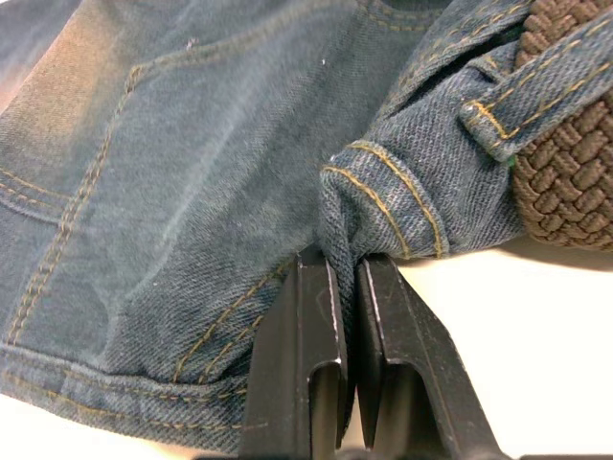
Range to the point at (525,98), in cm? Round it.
7 cm

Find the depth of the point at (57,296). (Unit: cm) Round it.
12 cm

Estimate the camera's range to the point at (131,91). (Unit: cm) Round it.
16 cm

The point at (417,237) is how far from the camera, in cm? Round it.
8 cm

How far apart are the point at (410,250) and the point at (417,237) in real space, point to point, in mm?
4 mm

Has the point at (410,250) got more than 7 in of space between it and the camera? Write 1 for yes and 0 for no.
0

